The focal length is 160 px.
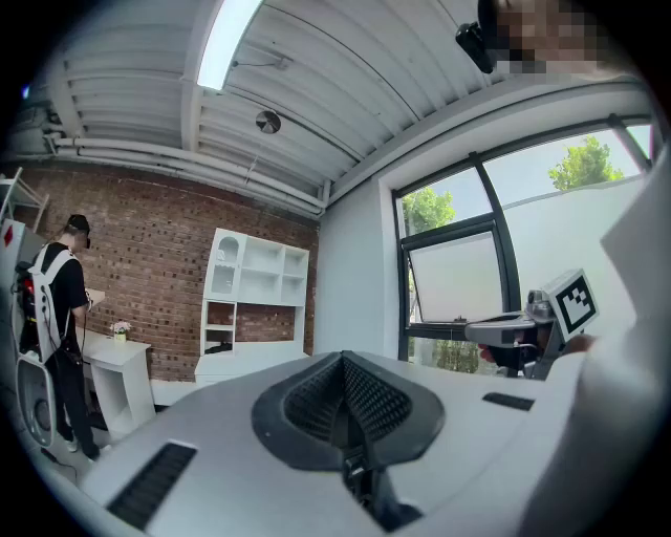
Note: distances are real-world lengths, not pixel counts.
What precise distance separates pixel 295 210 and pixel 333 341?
1744mm

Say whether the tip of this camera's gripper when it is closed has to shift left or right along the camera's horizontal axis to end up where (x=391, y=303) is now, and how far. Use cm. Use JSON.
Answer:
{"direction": "right", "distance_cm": 46.3}

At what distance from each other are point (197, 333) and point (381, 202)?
7.350 feet

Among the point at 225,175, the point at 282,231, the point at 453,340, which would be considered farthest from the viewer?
the point at 282,231

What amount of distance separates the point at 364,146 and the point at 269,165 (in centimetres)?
115.2

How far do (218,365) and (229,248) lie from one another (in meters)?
1.029

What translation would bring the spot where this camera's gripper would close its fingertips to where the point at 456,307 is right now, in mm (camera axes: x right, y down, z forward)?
(981, 270, 1001)

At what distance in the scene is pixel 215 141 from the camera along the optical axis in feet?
3.895

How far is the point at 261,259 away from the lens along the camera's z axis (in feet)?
5.405

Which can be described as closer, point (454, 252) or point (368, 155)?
point (454, 252)

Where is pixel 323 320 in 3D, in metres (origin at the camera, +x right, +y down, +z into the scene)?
(-0.171, 0.642, 1.906)

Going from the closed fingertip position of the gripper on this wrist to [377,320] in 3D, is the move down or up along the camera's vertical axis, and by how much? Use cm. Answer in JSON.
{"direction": "down", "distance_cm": 38.4}

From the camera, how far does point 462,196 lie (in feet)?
3.624

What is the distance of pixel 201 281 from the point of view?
4.311 ft

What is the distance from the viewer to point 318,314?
2.021 m

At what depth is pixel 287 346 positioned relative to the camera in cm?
161.5

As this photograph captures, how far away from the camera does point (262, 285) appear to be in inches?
63.76

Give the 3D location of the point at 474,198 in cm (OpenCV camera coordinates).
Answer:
(115.6, -59.3, 102.0)

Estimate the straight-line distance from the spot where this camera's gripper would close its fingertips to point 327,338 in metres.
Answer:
1.840

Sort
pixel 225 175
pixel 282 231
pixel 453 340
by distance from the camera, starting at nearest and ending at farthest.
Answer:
pixel 453 340
pixel 225 175
pixel 282 231

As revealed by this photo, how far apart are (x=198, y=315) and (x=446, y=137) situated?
9.212 feet

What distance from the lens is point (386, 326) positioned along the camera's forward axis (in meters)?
1.226

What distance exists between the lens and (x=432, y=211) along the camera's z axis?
1339 mm

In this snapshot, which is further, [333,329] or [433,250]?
[333,329]

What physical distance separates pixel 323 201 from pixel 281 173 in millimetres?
690

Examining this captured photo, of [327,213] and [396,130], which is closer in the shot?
[396,130]

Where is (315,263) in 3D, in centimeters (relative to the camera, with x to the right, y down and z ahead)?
(-31.2, -7.2, 220.8)
